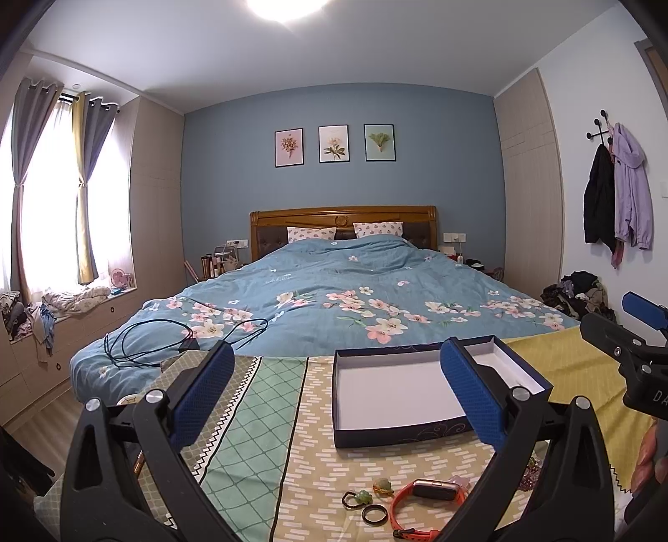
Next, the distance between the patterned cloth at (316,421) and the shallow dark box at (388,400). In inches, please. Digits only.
4.0
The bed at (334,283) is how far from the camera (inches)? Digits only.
42.6
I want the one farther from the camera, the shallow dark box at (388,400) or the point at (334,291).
point at (334,291)
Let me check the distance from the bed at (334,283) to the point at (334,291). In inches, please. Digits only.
3.9
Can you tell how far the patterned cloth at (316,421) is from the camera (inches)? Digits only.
11.0
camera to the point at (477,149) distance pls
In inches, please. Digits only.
86.7
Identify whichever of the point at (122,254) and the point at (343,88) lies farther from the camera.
point at (343,88)
